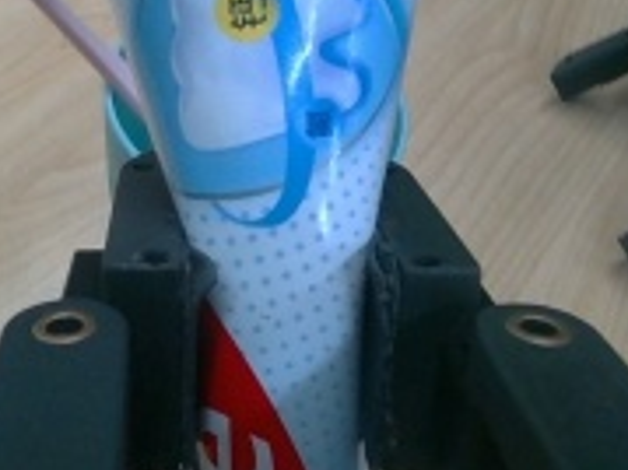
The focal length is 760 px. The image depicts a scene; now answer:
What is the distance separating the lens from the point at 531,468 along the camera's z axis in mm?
66

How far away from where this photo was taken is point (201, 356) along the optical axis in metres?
0.088

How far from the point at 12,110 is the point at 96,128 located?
38 millimetres

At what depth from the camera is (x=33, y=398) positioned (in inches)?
2.48

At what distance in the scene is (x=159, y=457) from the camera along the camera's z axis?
0.083 metres

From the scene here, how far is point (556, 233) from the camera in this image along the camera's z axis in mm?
347

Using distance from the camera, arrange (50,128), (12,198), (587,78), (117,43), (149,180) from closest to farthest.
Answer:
(149,180)
(12,198)
(50,128)
(117,43)
(587,78)

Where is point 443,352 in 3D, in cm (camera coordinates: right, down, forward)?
(1.4, 1.3, 8.5)

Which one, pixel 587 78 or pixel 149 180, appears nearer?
pixel 149 180

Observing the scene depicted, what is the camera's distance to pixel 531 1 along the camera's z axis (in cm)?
43.8

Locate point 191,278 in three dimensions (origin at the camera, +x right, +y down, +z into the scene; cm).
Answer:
(-1.4, 0.5, 8.2)

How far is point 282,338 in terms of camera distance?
86 mm

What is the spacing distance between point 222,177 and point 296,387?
0.026 m

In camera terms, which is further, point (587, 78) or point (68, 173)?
point (587, 78)

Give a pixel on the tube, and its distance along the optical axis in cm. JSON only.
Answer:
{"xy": [275, 68], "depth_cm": 7.7}

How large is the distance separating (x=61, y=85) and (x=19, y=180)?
0.184 feet

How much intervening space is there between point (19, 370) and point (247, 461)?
0.032 meters

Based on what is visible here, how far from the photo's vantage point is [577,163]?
0.374 m
